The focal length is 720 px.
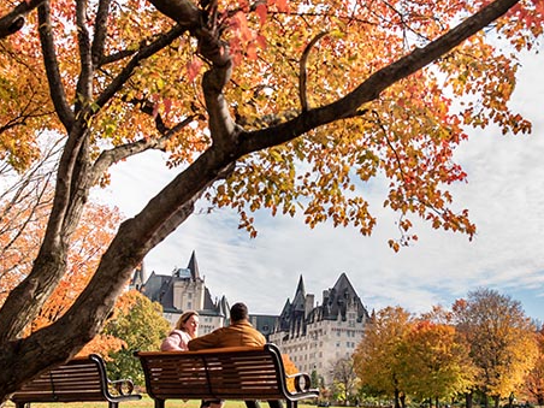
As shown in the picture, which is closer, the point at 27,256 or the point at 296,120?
the point at 296,120

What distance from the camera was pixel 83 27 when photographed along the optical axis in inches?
328

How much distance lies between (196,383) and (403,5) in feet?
18.2

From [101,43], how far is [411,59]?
201 inches

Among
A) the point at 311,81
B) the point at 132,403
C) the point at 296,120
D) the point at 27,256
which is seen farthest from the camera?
the point at 132,403

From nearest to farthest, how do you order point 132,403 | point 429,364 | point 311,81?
point 311,81
point 132,403
point 429,364

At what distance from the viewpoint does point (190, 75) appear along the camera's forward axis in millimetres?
4511

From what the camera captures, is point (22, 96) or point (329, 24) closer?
point (329, 24)

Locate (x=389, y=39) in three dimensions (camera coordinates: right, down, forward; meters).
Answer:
(1.75, -2.46, 10.79)

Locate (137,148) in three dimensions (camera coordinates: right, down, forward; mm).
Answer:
(-1669, -688, 8936)

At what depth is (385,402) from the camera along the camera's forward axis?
57688mm

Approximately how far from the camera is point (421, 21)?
30.6 feet

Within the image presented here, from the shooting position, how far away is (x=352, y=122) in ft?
31.4

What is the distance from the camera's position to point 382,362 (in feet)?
151

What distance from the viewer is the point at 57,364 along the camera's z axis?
4.49 metres

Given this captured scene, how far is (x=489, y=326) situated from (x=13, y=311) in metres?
42.9

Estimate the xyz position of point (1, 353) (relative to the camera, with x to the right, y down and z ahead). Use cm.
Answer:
(-177, 98, 469)

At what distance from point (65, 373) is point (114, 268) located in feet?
18.8

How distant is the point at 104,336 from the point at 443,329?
2354 centimetres

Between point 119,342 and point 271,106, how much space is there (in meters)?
21.6

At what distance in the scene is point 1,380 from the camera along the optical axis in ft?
14.8

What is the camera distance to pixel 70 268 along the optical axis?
78.4 ft
